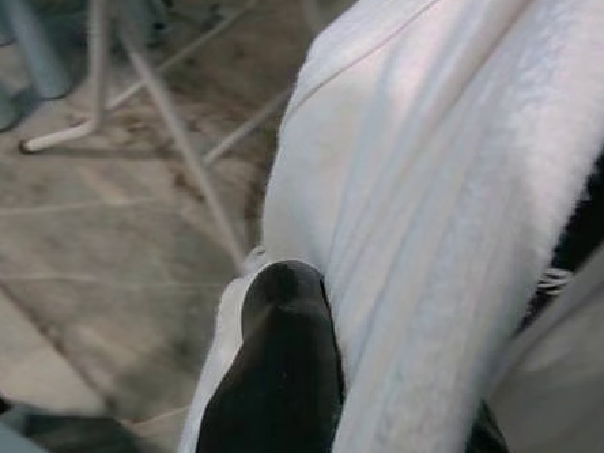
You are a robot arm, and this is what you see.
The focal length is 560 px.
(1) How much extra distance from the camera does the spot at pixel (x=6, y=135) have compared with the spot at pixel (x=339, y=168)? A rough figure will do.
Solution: Around 97 cm, I think.
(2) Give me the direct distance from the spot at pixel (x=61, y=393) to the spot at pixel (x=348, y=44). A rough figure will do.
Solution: 82 cm or so.
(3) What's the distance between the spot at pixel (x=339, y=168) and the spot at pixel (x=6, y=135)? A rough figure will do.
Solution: approx 114 cm
